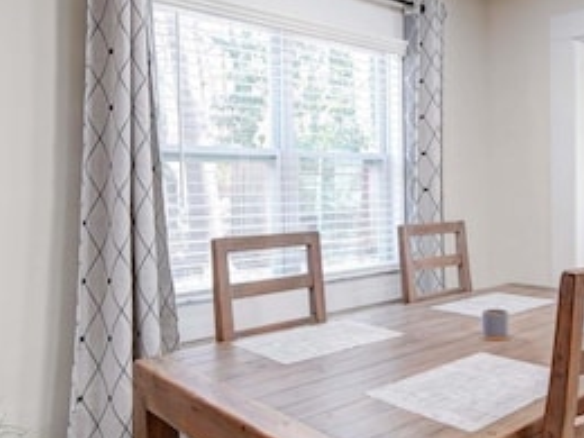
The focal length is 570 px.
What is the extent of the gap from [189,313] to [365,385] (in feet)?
3.94

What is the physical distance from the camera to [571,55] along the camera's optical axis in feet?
10.1

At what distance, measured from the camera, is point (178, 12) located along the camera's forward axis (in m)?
2.42

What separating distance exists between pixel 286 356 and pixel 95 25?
1335 mm

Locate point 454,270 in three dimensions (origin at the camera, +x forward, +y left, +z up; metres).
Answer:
(3.37, -1.02, -0.31)

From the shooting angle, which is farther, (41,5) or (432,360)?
(41,5)

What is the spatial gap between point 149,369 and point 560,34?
2877 mm

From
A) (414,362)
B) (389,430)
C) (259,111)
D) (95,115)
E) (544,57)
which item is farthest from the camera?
(544,57)

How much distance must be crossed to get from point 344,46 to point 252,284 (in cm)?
146

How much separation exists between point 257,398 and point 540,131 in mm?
2641

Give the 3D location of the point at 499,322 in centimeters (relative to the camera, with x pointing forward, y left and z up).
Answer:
(176, -68, -33)

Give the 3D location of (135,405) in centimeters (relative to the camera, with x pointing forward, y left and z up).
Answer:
(169, 40, -51)

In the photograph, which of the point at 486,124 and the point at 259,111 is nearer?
the point at 259,111

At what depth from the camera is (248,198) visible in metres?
2.67

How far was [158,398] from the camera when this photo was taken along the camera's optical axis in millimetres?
1596

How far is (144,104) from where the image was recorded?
214 cm

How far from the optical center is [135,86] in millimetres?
2128

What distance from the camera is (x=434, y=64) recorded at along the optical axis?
3075mm

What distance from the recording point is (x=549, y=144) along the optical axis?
3215mm

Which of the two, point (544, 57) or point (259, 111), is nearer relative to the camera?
point (259, 111)

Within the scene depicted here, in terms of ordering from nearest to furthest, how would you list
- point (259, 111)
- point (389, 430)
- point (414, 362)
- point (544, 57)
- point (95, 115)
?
point (389, 430), point (414, 362), point (95, 115), point (259, 111), point (544, 57)

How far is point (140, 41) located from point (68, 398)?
130 cm

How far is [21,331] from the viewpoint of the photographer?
84.8 inches
